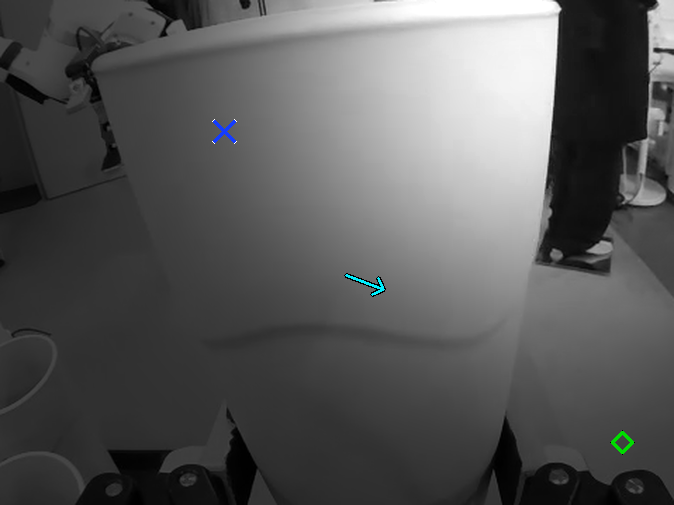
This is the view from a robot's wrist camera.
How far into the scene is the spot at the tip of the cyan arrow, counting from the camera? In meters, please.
Around 0.069 metres.
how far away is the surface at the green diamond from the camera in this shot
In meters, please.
Roughly 1.219 metres.
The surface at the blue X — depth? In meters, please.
I'd say 0.058 metres.
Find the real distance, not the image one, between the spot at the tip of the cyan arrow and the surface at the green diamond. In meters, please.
I get 1.498 metres.
